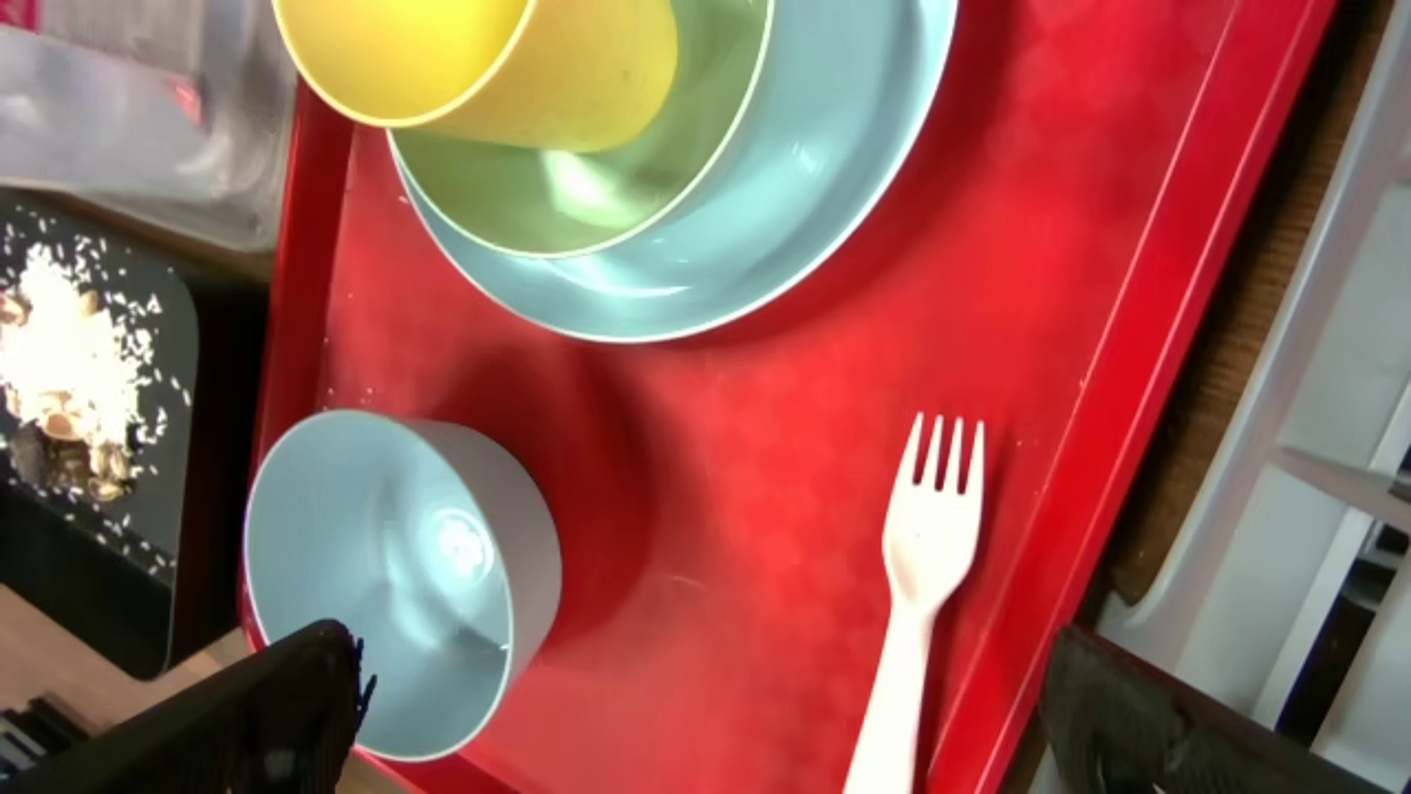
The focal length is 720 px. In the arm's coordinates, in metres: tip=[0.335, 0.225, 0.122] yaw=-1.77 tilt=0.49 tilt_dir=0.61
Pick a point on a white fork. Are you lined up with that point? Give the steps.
White fork: at (933, 514)
Spot straight below the gripper: (854, 471)
Error right in the image ≈ 0.024 m
Error up in the image ≈ -0.011 m
Image right, in the arm's axes = (cos(yaw), sin(yaw)) = (cos(-1.77), sin(-1.77)) = (-0.198, -0.980)
Image up, in the arm's axes = (-sin(yaw), cos(yaw)) = (0.980, -0.198)
Move = error right × image right + error up × image up = 0.024 × (-0.198, -0.980) + (-0.011) × (0.980, -0.198) = (-0.016, -0.021) m
Goal = tip + move = (0.335, 0.225) + (-0.016, -0.021) = (0.319, 0.204) m
Distance to move = √((-0.016)² + (-0.021)²) = 0.026 m
Lined up (within 0.02 m)? 0.026 ≥ 0.02, so no
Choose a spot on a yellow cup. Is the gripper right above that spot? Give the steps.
Yellow cup: at (521, 73)
Spot straight below the gripper: (854, 471)
Error right in the image ≈ -0.056 m
Error up in the image ≈ 0.094 m
Image right, in the arm's axes = (cos(yaw), sin(yaw)) = (cos(-1.77), sin(-1.77)) = (-0.198, -0.980)
Image up, in the arm's axes = (-sin(yaw), cos(yaw)) = (0.980, -0.198)
Move = error right × image right + error up × image up = -0.056 × (-0.198, -0.980) + 0.094 × (0.980, -0.198) = (0.103, 0.036) m
Goal = tip + move = (0.335, 0.225) + (0.103, 0.036) = (0.438, 0.261) m
Distance to move = √(0.103² + 0.036²) = 0.109 m
Lined up (within 0.02 m)? 0.109 ≥ 0.02, so no
